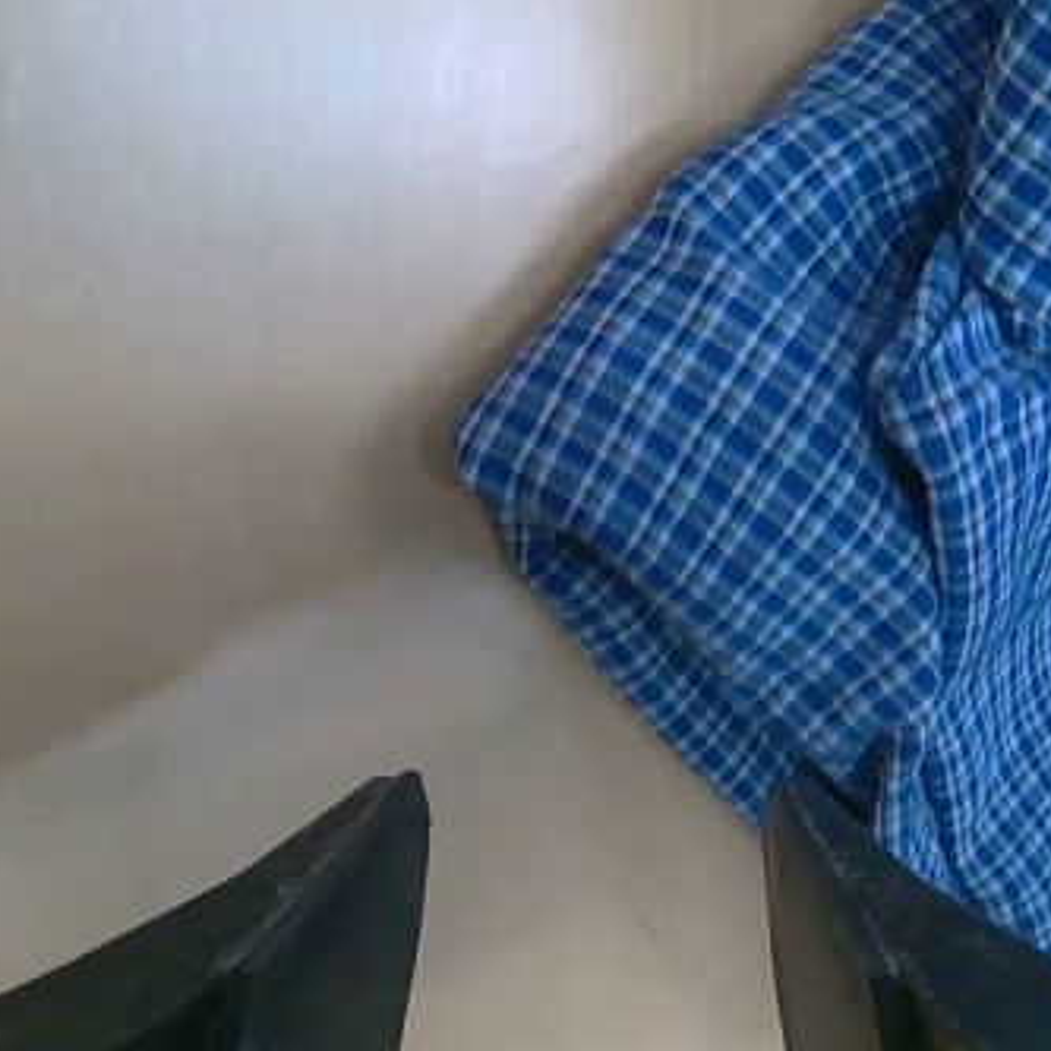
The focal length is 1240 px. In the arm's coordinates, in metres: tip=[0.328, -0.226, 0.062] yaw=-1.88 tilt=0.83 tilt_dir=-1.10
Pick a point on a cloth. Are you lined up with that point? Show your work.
Cloth: at (979, 459)
Going straight down, the gripper lands at: (390, 683)
Offset right in the picture ≈ 0.063 m
Offset up in the picture ≈ 0.035 m
Picture right, in the arm's axes = (cos(yaw), sin(yaw)) = (cos(-1.88), sin(-1.88)) = (-0.304, -0.953)
Picture up, in the arm's axes = (-sin(yaw), cos(yaw)) = (0.953, -0.304)
Move = offset right × picture right + offset up × picture up = 0.063 × (-0.304, -0.953) + 0.035 × (0.953, -0.304) = (0.014, -0.071) m
New position = tip + move = (0.328, -0.226) + (0.014, -0.071) = (0.342, -0.297) m
Length of the move = √(0.014² + (-0.071)²) = 0.072 m
Lined up (within 0.02 m)? 0.072 ≥ 0.02, so no
